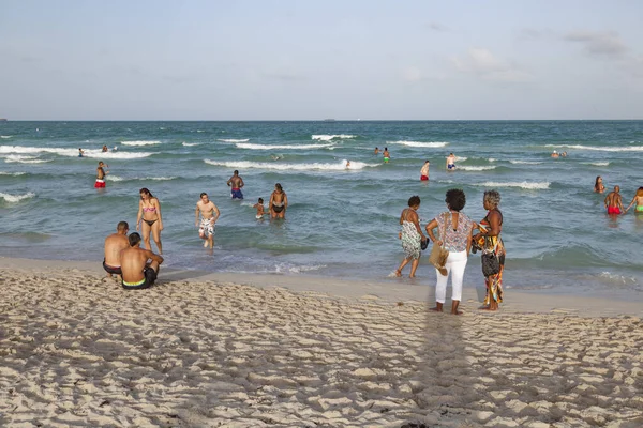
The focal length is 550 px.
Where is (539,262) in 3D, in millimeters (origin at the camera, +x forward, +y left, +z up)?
(10586, -4236, -947)

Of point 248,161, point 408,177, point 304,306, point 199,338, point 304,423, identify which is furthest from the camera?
point 248,161

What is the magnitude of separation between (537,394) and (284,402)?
2040mm

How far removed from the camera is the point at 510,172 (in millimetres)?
28656

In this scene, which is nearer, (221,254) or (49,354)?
(49,354)

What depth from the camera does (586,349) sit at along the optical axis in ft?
18.1

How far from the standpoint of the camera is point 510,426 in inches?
151

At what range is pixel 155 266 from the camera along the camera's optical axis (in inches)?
320

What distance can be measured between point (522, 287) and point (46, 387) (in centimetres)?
721

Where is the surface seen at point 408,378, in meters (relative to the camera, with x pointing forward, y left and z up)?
(4.68, -0.75, -1.41)

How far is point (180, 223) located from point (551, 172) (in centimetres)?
2016

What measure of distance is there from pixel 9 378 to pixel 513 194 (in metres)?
19.1

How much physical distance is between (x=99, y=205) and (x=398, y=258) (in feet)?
36.1

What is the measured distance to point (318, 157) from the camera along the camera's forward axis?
37062 millimetres

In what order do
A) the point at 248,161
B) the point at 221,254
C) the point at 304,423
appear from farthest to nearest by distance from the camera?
the point at 248,161 → the point at 221,254 → the point at 304,423

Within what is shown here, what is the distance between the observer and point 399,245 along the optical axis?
12.2 m

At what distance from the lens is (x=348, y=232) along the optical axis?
530 inches

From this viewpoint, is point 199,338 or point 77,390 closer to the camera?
point 77,390

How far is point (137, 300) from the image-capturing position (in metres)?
7.31

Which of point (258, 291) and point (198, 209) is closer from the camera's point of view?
point (258, 291)

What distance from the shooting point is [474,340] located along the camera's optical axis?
228 inches

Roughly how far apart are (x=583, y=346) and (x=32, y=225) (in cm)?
1365

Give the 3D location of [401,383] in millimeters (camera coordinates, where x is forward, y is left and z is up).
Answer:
(4562, -668, -1422)
